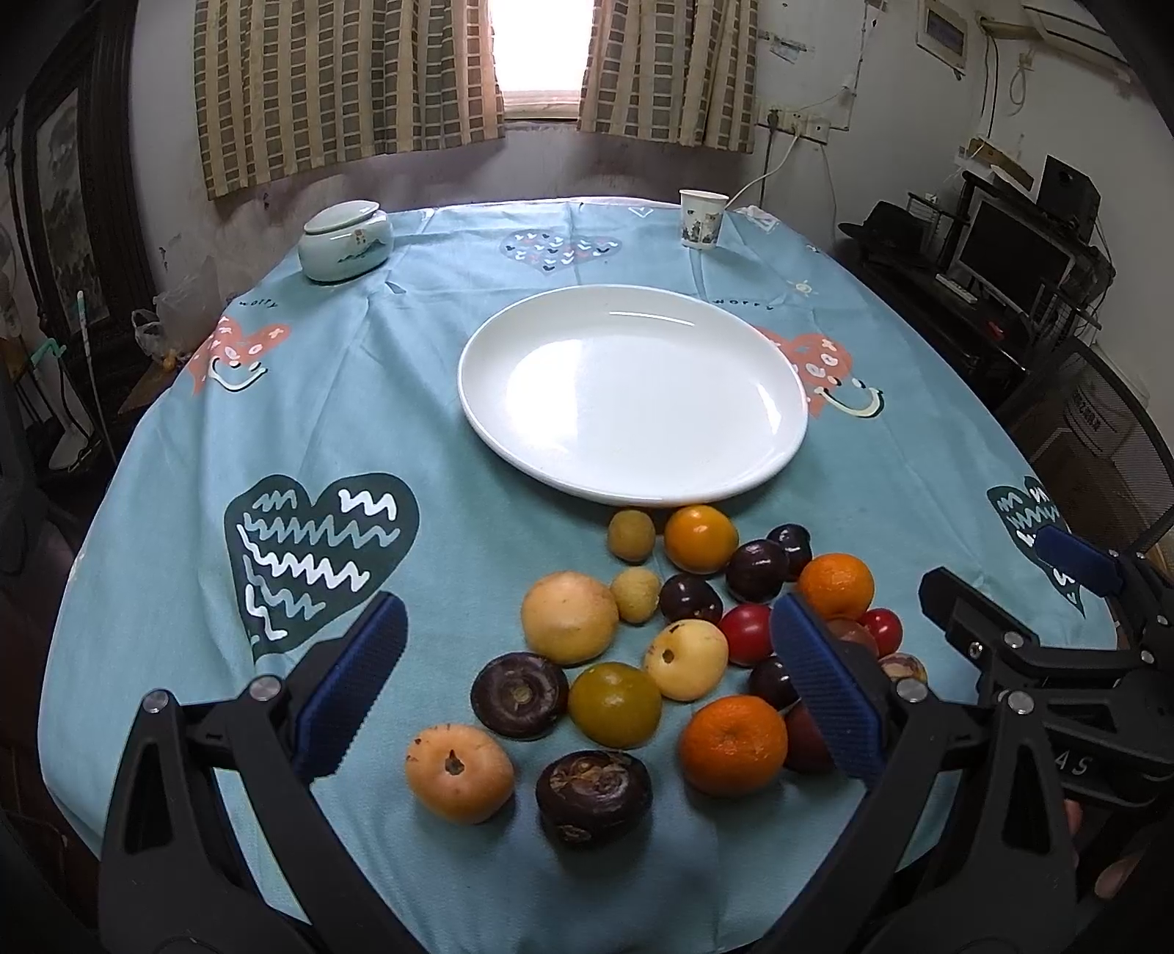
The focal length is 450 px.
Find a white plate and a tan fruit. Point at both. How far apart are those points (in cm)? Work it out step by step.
White plate: at (613, 392), depth ≈ 33.7 cm
Tan fruit: at (569, 610), depth ≈ 19.3 cm
Difference in the image plane ≈ 12.3 cm
Depth difference = 33.7 - 19.3 = 14.4 cm
Total distance = sqrt(difference in the image plane^2 + depth difference^2) = sqrt(12.3^2 + 14.4^2) = 18.9 cm
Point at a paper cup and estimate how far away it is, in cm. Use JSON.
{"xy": [703, 210], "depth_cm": 54.5}
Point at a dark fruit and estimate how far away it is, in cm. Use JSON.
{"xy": [519, 693], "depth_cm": 17.4}
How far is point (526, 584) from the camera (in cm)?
23.1
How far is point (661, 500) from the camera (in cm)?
23.1
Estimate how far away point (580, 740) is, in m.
0.175
